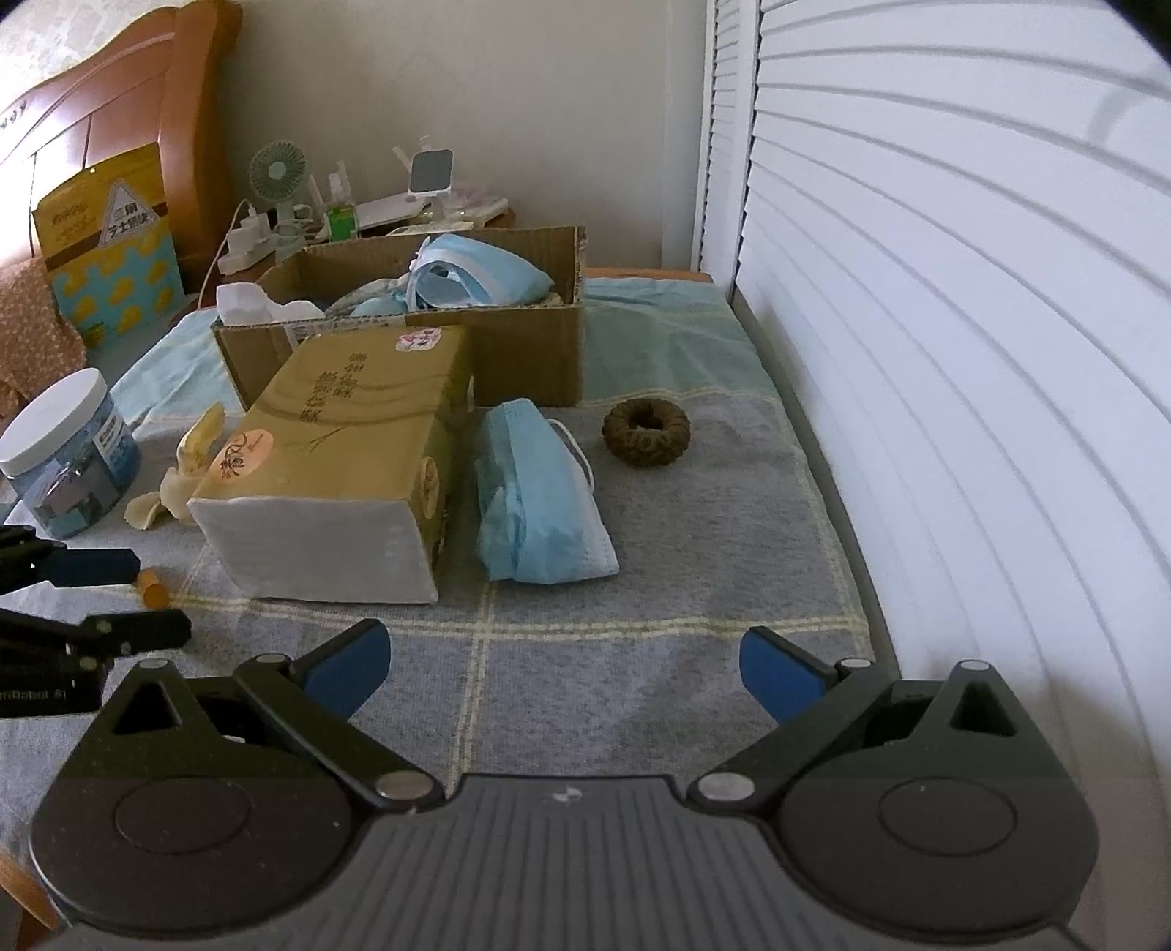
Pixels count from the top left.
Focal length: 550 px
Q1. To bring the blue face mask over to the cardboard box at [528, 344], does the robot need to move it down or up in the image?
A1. up

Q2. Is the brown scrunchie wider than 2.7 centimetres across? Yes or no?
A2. Yes.

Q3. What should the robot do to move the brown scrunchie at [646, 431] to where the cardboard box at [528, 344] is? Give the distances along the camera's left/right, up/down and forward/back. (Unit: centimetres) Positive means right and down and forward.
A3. (-5.7, -4.9, 2.8)

